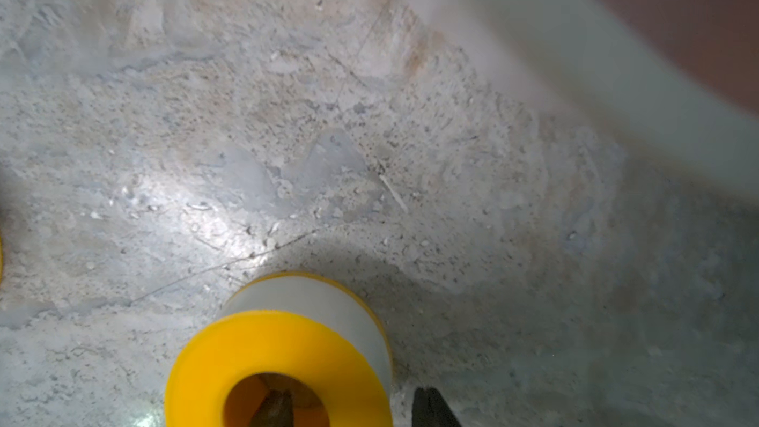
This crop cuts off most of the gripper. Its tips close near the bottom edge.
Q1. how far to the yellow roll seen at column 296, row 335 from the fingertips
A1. 2.8cm.

